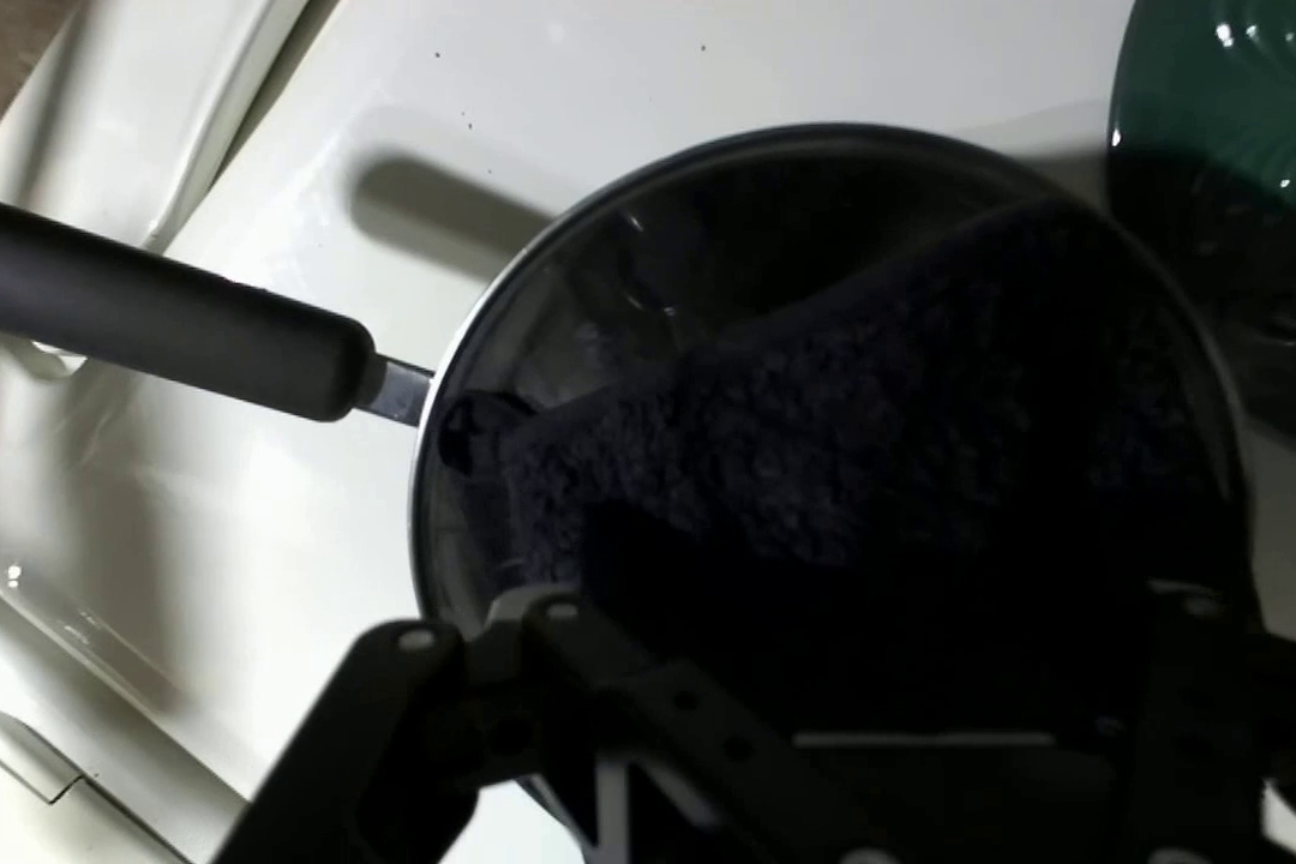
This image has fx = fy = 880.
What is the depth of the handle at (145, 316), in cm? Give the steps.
Physical size ≈ 2.7 cm
Endpoints: (128, 369), (165, 258)
Apparent size = √((165 − 128)² + (369 − 258)²) = 117 px
Depth = focal length × physical size / apparent size = 880 × 2.7 / 117 = 20.3 cm
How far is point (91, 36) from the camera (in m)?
0.353
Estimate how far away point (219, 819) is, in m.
0.383
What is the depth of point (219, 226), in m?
0.330
